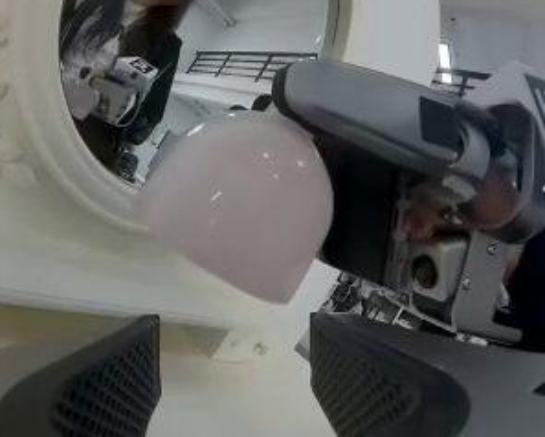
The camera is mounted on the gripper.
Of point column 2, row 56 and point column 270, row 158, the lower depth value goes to point column 270, row 158.
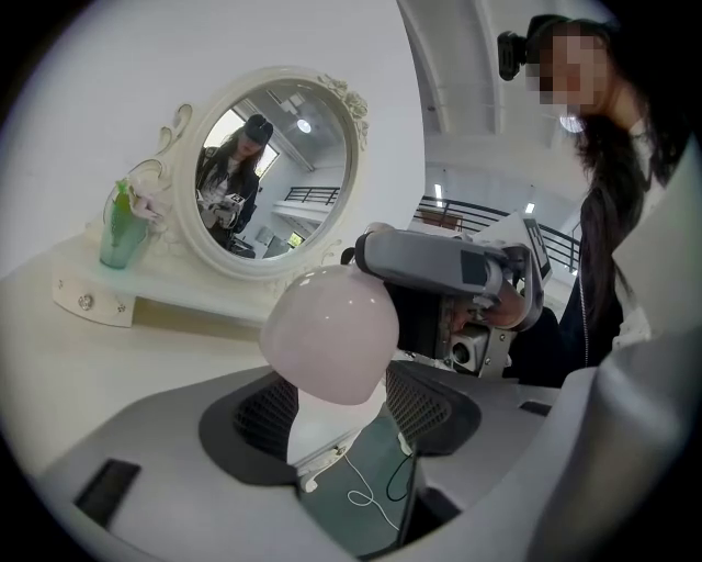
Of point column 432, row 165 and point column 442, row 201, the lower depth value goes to point column 442, row 201.
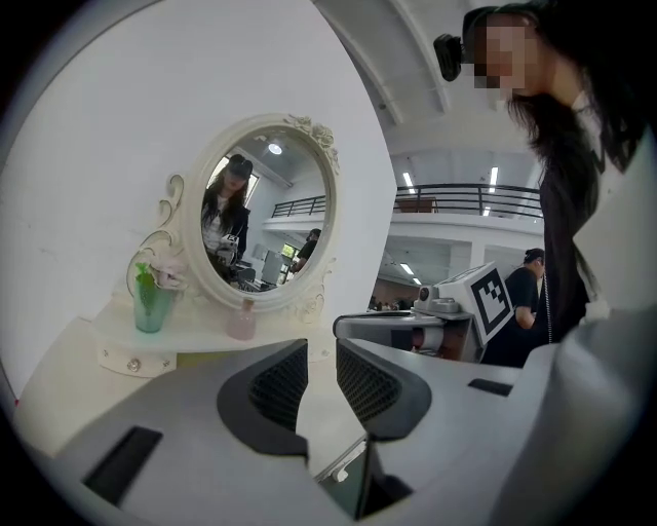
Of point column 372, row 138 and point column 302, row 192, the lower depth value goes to point column 302, row 192.
